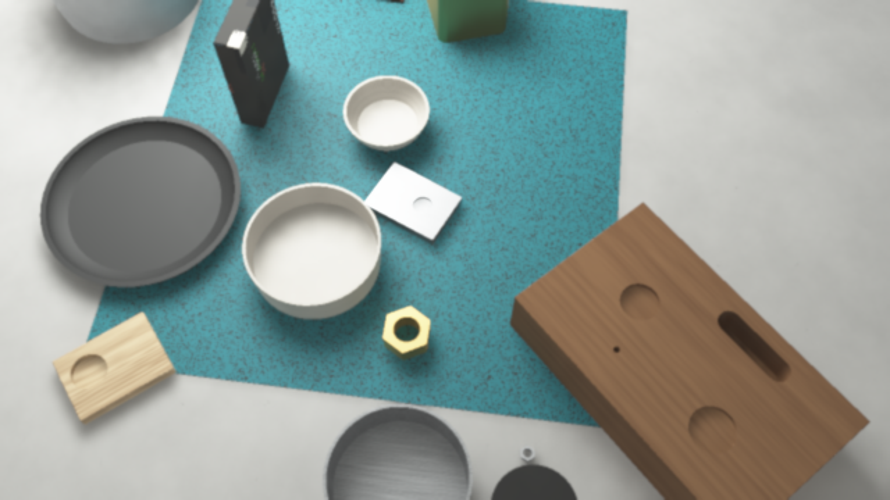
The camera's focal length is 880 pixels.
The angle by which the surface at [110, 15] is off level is 88 deg.
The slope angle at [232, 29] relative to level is 0 deg.
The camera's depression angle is 63 deg.
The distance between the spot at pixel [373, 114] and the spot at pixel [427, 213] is 0.11 metres.
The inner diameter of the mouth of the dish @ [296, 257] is 0.10 metres.
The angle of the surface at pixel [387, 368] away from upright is 90 deg.
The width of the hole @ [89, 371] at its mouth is 0.03 metres.
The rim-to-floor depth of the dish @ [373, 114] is 0.02 metres.
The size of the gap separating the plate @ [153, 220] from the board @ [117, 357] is 0.02 metres.
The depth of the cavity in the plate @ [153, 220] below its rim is 0.01 metres.
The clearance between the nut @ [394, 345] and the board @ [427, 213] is 0.06 metres.
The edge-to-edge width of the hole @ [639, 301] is 0.03 metres.
